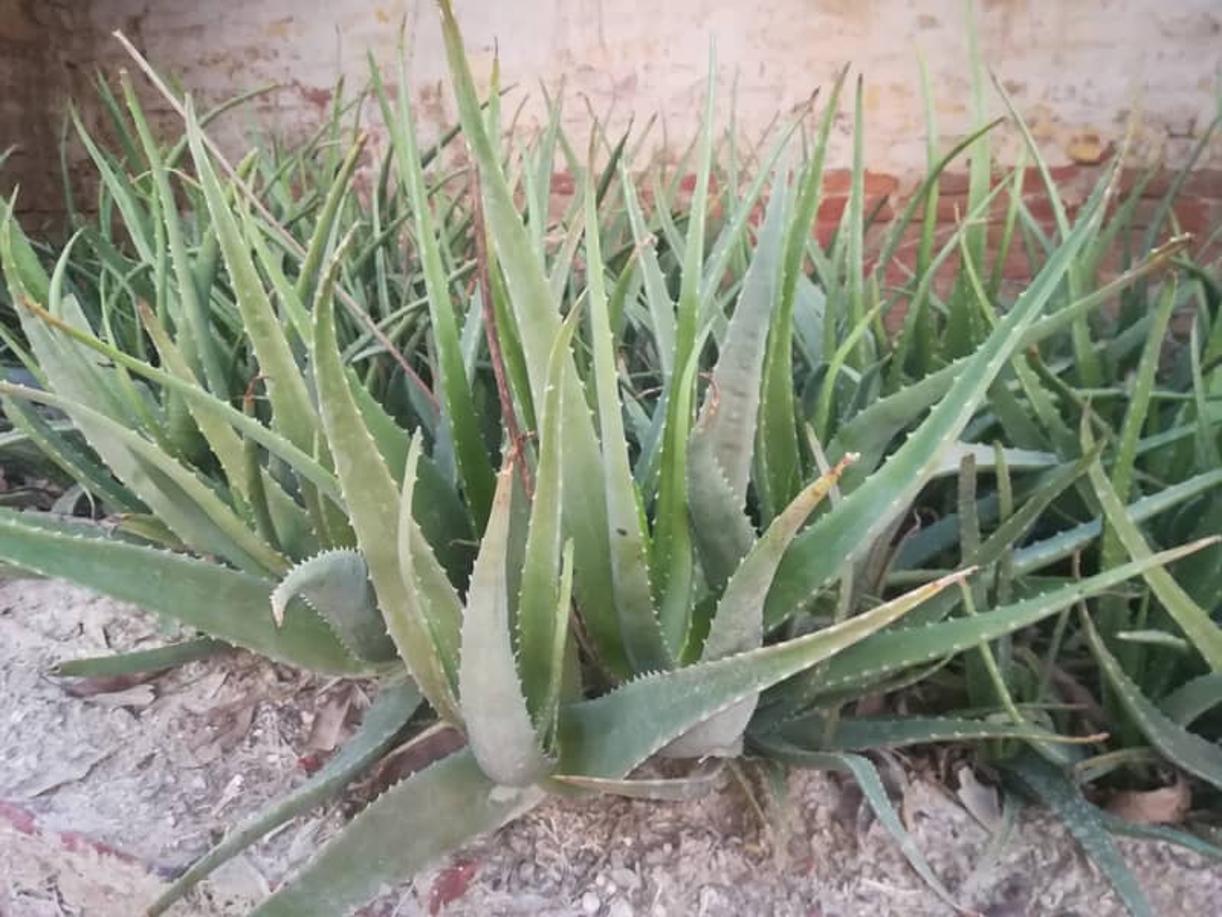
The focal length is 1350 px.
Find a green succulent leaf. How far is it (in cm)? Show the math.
Position in the image: (617, 476)
Endpoints: (585, 182), (645, 668)
Size in the image = √((645 − 585)² + (668 − 182)²) = 490 px
True size ≈ 36.0 cm
Distance from the camera = focal length × true size / size in the image = 1350 × 36.0 / 490 = 99.2 cm
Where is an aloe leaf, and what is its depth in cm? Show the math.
Position in the image: (678, 413)
Endpoints: (669, 647), (711, 60)
Size in the image = √((711 − 669)² + (647 − 60)²) = 589 px
True size ≈ 45.1 cm
Distance from the camera = focal length × true size / size in the image = 1350 × 45.1 / 589 = 103.4 cm
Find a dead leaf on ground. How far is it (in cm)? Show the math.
Position in the image: (414, 757)
Endpoints: (367, 784), (459, 731)
Size in the image = √((459 − 367)² + (784 − 731)²) = 106 px
True size ≈ 8.8 cm
Distance from the camera = focal length × true size / size in the image = 1350 × 8.8 / 106 = 112.1 cm
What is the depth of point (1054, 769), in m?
1.128
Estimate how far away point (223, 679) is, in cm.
127.5
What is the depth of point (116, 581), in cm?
98.8
